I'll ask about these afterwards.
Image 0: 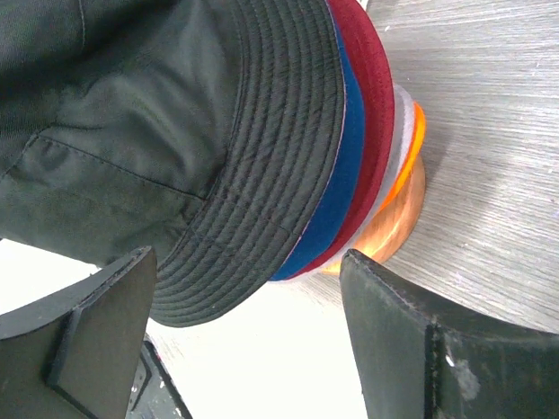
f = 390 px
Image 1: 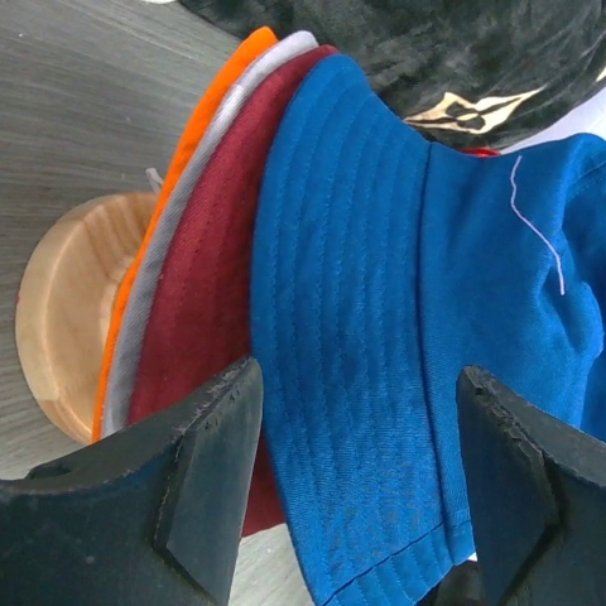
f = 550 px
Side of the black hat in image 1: right.
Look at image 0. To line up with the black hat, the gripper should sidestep left.
